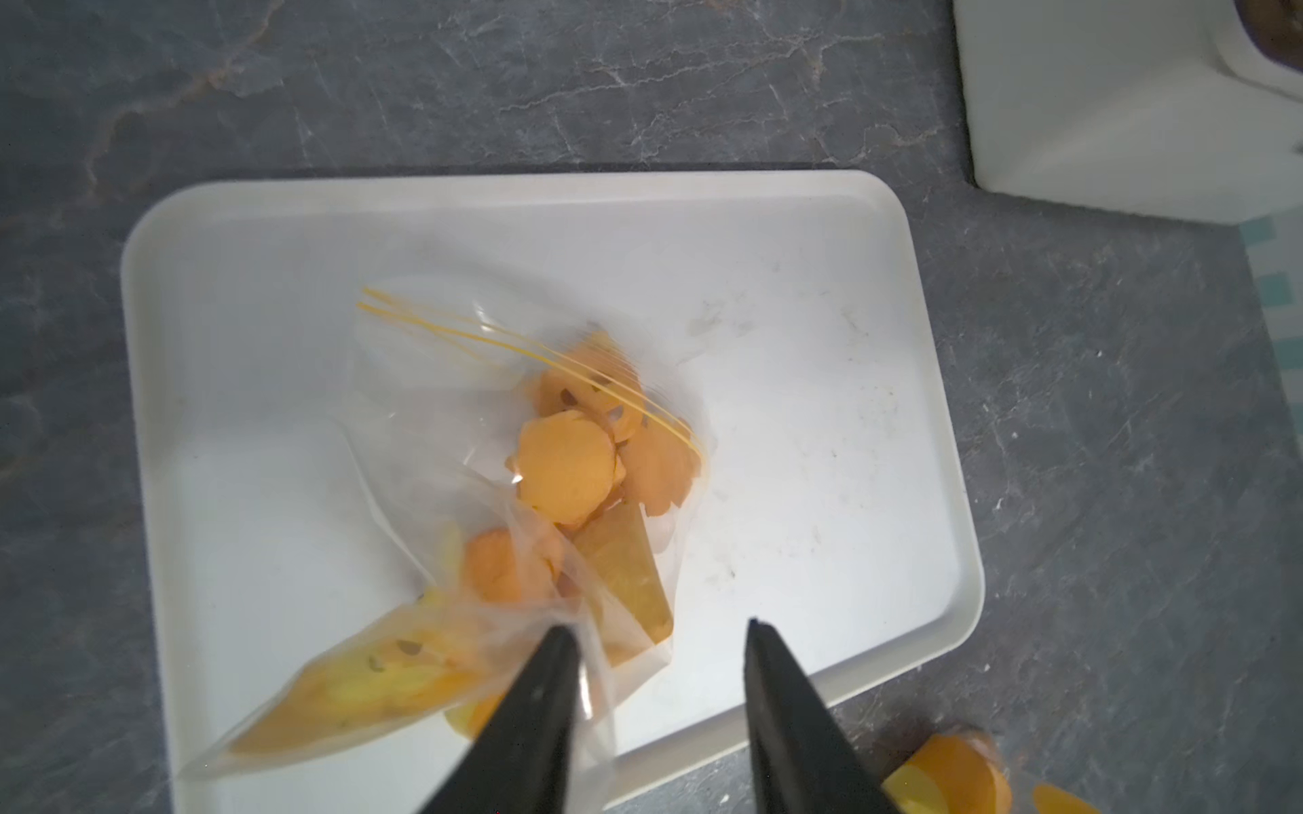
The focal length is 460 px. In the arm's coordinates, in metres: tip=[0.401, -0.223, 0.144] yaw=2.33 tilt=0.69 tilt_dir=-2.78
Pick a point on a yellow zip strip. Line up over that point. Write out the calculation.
Yellow zip strip: at (404, 317)
Spot straight below the gripper: (587, 567)
Offset right in the image ≈ -0.078 m
Offset up in the image ≈ 0.101 m
Image right, in the arm's axes = (cos(yaw), sin(yaw)) = (cos(2.33), sin(2.33)) = (-0.688, 0.725)
Image up, in the arm's axes = (-sin(yaw), cos(yaw)) = (-0.725, -0.688)
Move = offset right × image right + offset up × image up = -0.078 × (-0.688, 0.725) + 0.101 × (-0.725, -0.688) = (-0.020, -0.126) m
Target = tip + move = (0.401, -0.223) + (-0.020, -0.126) = (0.381, -0.349) m
Distance to move = √((-0.020)² + (-0.126)²) = 0.128 m
Lined up to begin with (within 0.02 m)? 0.128 ≥ 0.02, so no
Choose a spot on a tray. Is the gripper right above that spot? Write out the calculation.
Tray: at (762, 269)
Spot straight below the gripper: (587, 567)
Offset right in the image ≈ 0.104 m
Offset up in the image ≈ 0.143 m
Image right, in the arm's axes = (cos(yaw), sin(yaw)) = (cos(2.33), sin(2.33)) = (-0.688, 0.725)
Image up, in the arm's axes = (-sin(yaw), cos(yaw)) = (-0.725, -0.688)
Move = offset right × image right + offset up × image up = 0.104 × (-0.688, 0.725) + 0.143 × (-0.725, -0.688) = (-0.175, -0.023) m
Target = tip + move = (0.401, -0.223) + (-0.175, -0.023) = (0.226, -0.246) m
Distance to move = √((-0.175)² + (-0.023)²) = 0.177 m
Lined up (within 0.02 m)? 0.177 ≥ 0.02, so no
